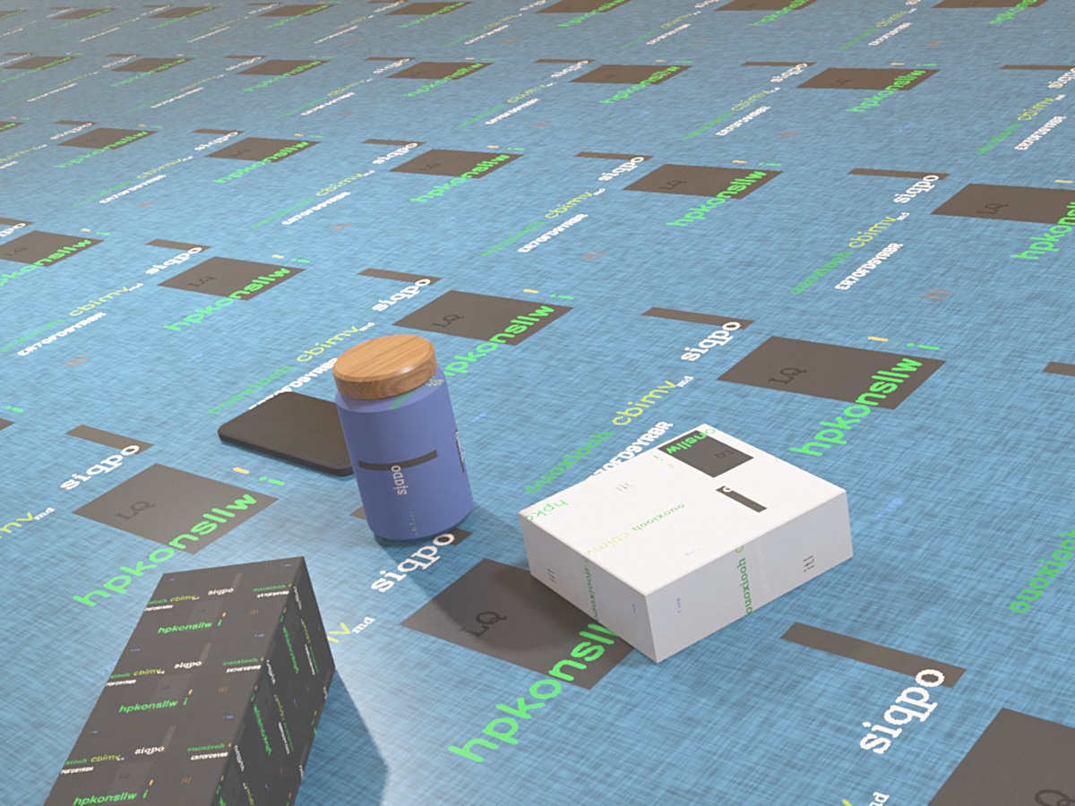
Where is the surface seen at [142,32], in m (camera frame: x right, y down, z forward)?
(-0.684, -0.642, 2.686)

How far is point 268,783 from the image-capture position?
68.3cm

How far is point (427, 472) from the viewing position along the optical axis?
0.892 meters

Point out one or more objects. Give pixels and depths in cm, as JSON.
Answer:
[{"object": "phone", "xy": [293, 432], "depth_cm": 106.5}]

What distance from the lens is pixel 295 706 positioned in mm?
735

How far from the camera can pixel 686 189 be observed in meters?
1.404

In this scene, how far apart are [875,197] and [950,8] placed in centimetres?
63.3

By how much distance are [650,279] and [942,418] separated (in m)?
0.344

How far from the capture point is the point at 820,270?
46.33 inches

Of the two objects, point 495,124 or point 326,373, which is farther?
point 495,124

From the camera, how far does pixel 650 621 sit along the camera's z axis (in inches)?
29.59

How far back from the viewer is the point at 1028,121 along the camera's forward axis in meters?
1.401

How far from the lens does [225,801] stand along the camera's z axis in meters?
0.630

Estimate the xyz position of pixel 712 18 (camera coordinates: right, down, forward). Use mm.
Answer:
(226, -496, 1998)

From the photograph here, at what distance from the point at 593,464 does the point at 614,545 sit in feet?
0.576

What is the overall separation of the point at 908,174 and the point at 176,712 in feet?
2.879

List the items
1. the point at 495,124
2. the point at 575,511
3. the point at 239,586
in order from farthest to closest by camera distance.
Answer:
the point at 495,124 > the point at 575,511 > the point at 239,586

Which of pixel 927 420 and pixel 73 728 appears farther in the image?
pixel 927 420
